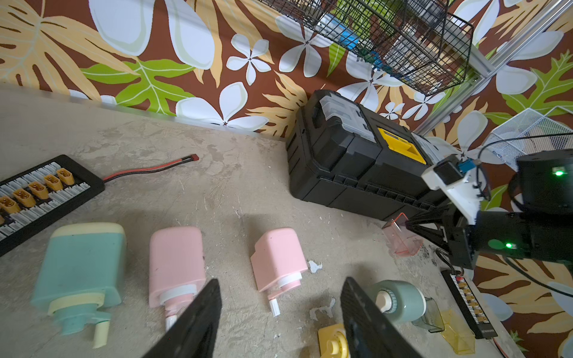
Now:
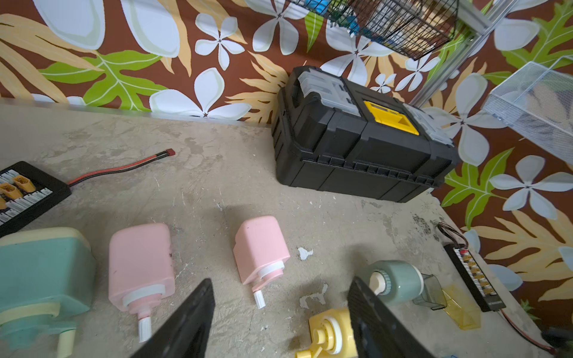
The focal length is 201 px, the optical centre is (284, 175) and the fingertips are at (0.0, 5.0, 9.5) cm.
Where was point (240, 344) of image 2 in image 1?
[255, 349]
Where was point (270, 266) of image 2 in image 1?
[289, 276]
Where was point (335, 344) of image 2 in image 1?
[347, 355]
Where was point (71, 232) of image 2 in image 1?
[118, 228]
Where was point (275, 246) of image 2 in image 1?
[294, 258]
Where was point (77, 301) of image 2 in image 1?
[117, 294]
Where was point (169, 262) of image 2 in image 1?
[203, 265]
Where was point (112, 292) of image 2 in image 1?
[153, 288]
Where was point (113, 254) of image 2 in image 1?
[154, 252]
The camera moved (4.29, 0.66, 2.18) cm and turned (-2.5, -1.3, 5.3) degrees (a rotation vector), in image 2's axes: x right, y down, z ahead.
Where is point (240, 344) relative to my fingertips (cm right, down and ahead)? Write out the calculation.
Same point in image 1: (255, 349)
Lens distortion: small
Corrected for the turn = (255, 349) rotated by (2.5, 1.3, -5.3) degrees = (276, 336)
Shift in x = 276 - 240 = 36 px
Pixels from centre = 276 - 284 = -8 px
Depth = (focal length × move right - pixels from centre × move ahead) / shift = (201 × 4.29 - (-8) × 2.18) / 36 = (862.29 - (-17.44)) / 36 = 879.73 / 36 = 24.4 cm
Right of the camera ≈ -5.4 cm
Down from the camera ≈ 19.3 cm
From the fingertips = (right, down, depth) - fingertips = (-5.4, 19.3, 24.4) - (0.0, 5.0, 9.5) = (-5.4, 14.3, 14.9) cm
Would the fingertips close on that exact spot? no
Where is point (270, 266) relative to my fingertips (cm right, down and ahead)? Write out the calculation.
Same point in image 1: (289, 276)
Lens distortion: small
Corrected for the turn = (289, 276) rotated by (2.5, 1.3, -5.3) degrees = (302, 264)
Shift in x = 302 - 270 = 32 px
Pixels from centre = 302 - 284 = 18 px
Depth = (focal length × move right - pixels from centre × move ahead) / shift = (201 × 4.29 - 18 × 2.18) / 32 = (862.29 - 39.24) / 32 = 823.05 / 32 = 25.7 cm
Right of the camera ≈ -1.8 cm
Down from the camera ≈ 10.9 cm
From the fingertips = (right, down, depth) - fingertips = (-1.8, 10.9, 25.7) - (0.0, 5.0, 9.5) = (-1.8, 5.9, 16.2) cm
Would the fingertips close on that exact spot? no
